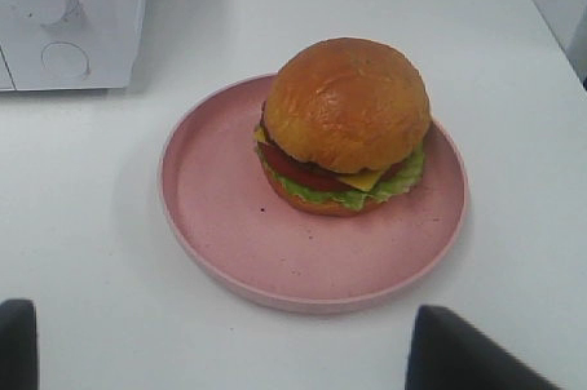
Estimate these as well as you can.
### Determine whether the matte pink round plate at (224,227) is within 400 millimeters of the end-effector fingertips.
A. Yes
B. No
A.

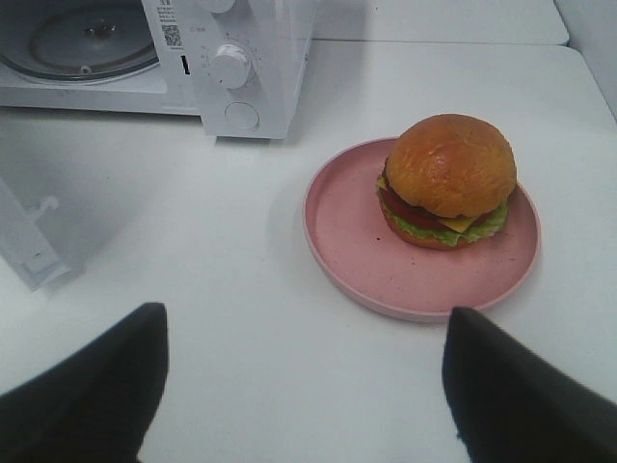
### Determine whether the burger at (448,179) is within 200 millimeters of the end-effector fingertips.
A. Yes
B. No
B.

